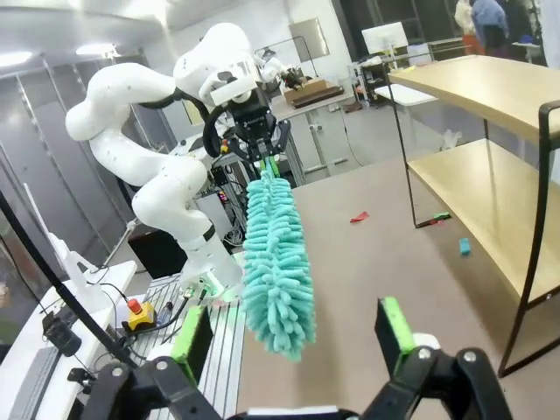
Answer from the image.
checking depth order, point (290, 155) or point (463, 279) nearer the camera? point (463, 279)
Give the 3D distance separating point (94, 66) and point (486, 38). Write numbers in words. nineteen feet
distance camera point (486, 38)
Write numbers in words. eleven feet
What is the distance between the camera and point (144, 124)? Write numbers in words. fifteen feet
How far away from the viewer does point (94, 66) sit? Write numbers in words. eleven feet
